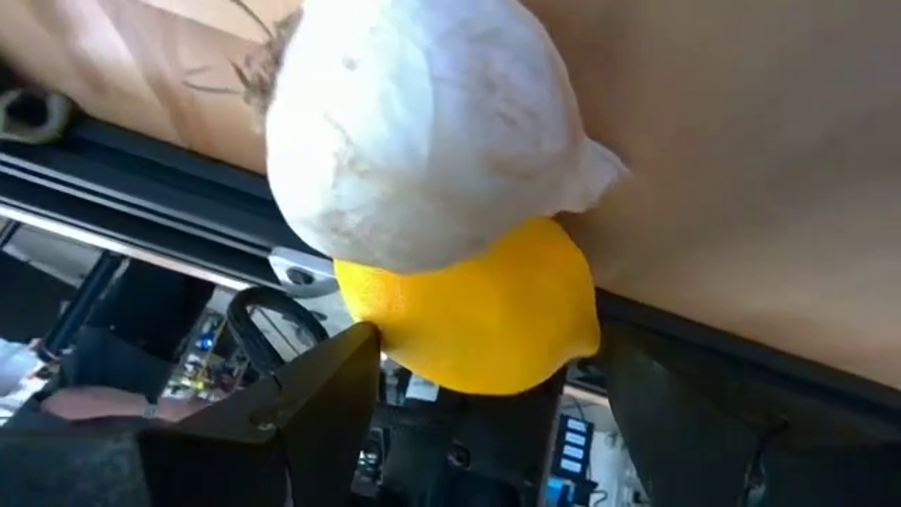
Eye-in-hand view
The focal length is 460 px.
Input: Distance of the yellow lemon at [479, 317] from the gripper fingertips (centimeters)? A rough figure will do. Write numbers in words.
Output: Two centimetres
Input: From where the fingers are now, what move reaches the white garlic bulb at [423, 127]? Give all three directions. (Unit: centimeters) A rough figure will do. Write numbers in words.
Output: Left by one centimetre, then up by five centimetres, then back by five centimetres
